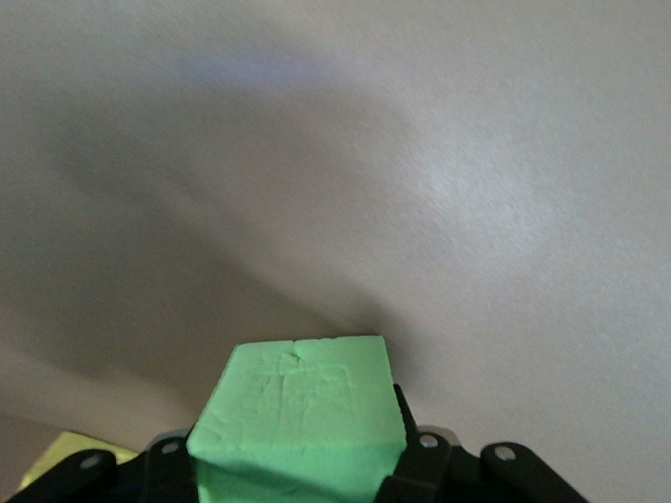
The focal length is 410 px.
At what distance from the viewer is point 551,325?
0.520 ft

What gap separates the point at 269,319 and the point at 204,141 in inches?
2.73

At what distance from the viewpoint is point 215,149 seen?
142mm

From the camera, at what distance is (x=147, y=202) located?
14.7 cm

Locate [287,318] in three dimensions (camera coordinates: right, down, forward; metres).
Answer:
(-0.019, 0.026, 0.158)

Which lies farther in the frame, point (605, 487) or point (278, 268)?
point (605, 487)

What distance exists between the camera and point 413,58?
134 mm

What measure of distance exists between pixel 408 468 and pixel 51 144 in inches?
6.06

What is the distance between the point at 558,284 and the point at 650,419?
0.252 feet

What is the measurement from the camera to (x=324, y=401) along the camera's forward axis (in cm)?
12.3

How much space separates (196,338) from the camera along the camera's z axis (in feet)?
0.53

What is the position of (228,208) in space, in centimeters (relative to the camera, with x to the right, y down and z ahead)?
(-3.9, -1.5, 14.7)

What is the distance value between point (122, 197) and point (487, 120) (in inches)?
5.16

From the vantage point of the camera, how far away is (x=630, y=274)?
6.02 inches

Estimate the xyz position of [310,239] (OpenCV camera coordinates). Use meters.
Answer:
(-0.009, -0.004, 0.150)

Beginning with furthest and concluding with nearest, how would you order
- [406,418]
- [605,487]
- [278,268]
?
[605,487] → [278,268] → [406,418]

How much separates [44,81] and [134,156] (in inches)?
1.44

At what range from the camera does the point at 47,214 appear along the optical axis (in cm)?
14.8

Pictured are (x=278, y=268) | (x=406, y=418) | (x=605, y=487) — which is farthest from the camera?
(x=605, y=487)

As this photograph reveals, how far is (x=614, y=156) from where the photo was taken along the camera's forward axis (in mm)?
142

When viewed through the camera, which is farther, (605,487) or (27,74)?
(605,487)

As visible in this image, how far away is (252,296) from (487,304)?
0.09m
